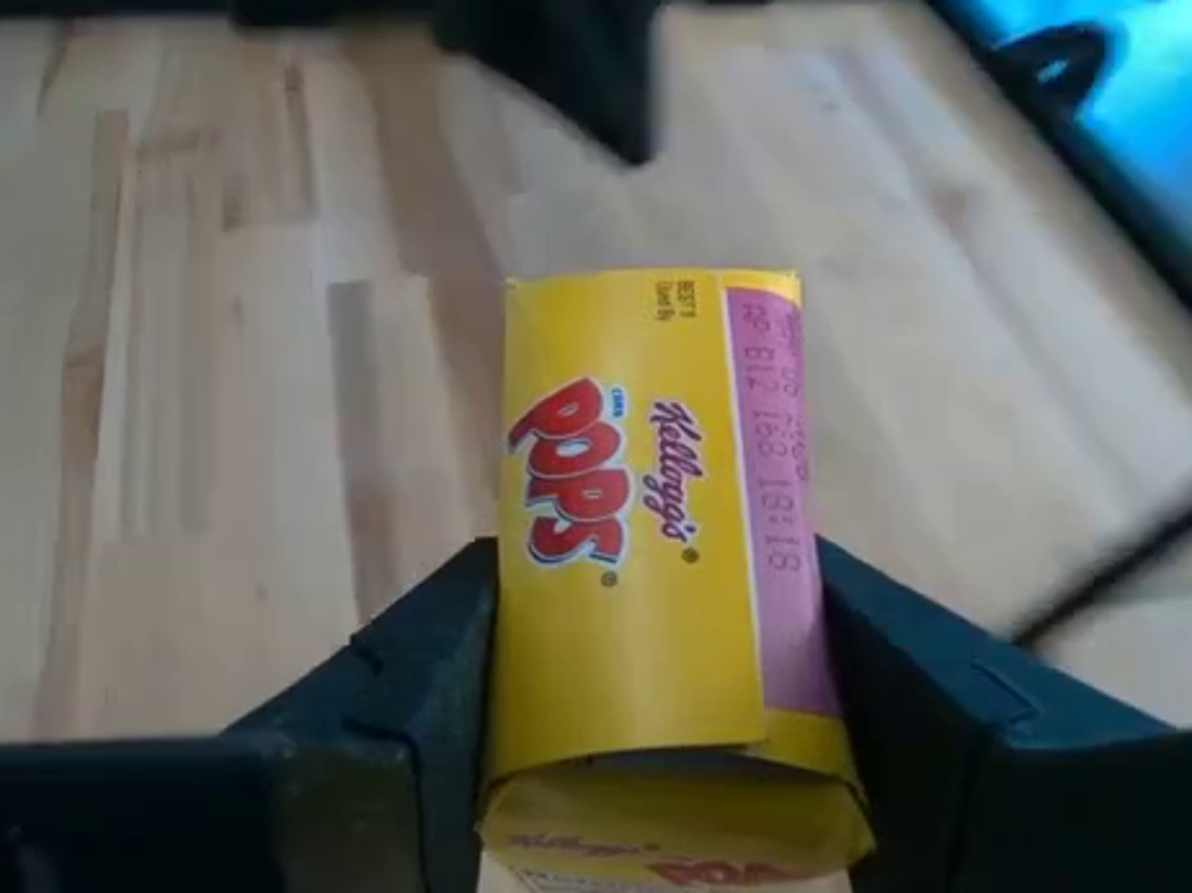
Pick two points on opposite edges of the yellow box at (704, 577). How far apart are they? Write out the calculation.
True size ≈ 3.4 cm
Edges: (502, 583), (817, 575)
Size in pixels = √((817 − 502)² + (583 − 575)²) = 315 px
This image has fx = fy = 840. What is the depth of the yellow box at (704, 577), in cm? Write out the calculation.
Distance from the camera = focal length × true size ÷ size in pixels = 840 × 3.4 ÷ 315 = 9.1 cm
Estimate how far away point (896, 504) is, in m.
0.332
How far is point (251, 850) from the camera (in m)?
0.040
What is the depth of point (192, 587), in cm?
28.3
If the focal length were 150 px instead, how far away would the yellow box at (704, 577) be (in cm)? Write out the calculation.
Distance from the camera = focal length × true size ÷ size in pixels = 150 × 3.4 ÷ 315 = 1.6 cm
